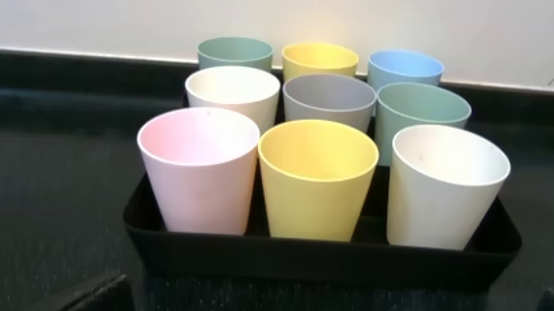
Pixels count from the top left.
Prompt: which of the surface at (207, 301) and the surface at (39, 107) does the camera see from farther away
Response: the surface at (39, 107)

Prompt: From the camera, how far is the surface at (20, 3)?
Response: approx. 48.4 centimetres

Prompt: What distance is the surface at (381, 78) from the camera at?
Response: approx. 40.0 centimetres

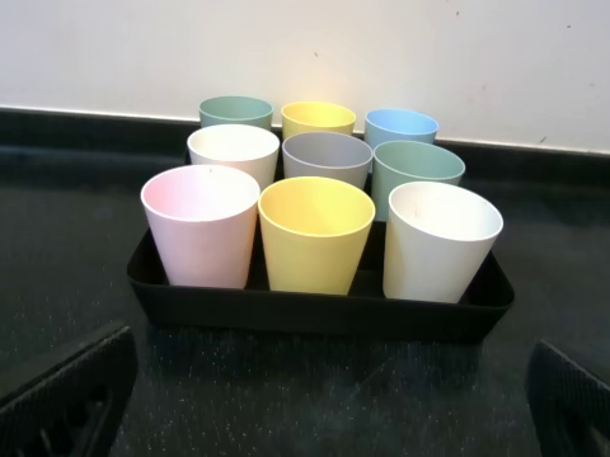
Prompt: which of the surface at (431, 411) and the surface at (1, 145) does the camera see from farther away
Response: the surface at (1, 145)

Prompt: From the camera, how far is the surface at (605, 220)?
Response: approx. 46.1 centimetres

Prompt: What distance is the surface at (545, 144) from the camera at?
Response: approx. 49.2 centimetres

